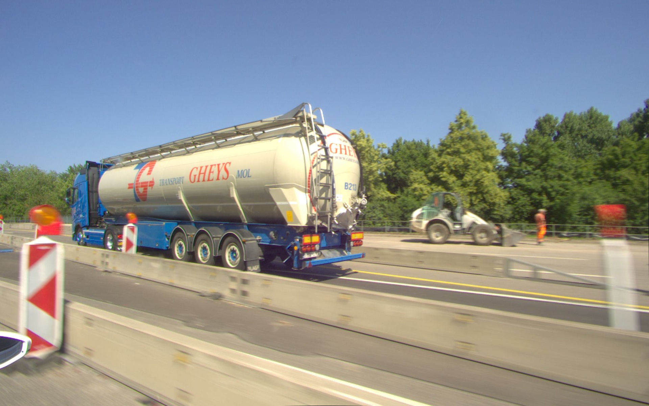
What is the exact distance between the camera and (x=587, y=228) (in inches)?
953

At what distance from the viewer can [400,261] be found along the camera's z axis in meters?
10.2

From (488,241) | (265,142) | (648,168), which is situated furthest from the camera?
(648,168)

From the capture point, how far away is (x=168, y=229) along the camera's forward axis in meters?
10.4

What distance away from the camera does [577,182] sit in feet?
78.9

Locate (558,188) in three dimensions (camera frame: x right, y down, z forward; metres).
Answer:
(17.89, -1.50, 25.36)

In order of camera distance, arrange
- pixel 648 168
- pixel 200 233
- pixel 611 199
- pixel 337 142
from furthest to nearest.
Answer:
pixel 648 168 → pixel 611 199 → pixel 200 233 → pixel 337 142

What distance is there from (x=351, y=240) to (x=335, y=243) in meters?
0.90

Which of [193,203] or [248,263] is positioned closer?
[248,263]

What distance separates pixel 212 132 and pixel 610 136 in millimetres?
59104

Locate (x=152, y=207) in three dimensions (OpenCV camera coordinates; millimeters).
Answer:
(-6164, -49, 11891)

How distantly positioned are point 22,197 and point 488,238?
89.1 metres

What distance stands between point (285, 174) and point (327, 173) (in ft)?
3.15

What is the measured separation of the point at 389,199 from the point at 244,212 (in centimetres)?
2266

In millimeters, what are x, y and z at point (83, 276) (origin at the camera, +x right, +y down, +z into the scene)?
(-5793, 1559, 7956)

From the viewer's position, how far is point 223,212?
374 inches

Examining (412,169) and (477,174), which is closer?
(477,174)

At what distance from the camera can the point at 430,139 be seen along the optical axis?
3357 centimetres

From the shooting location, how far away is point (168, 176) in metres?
10.6

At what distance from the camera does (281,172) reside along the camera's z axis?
7.43 m

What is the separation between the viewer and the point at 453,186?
2792cm

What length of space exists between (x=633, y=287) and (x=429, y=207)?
34.3 ft

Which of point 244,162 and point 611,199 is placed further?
point 611,199
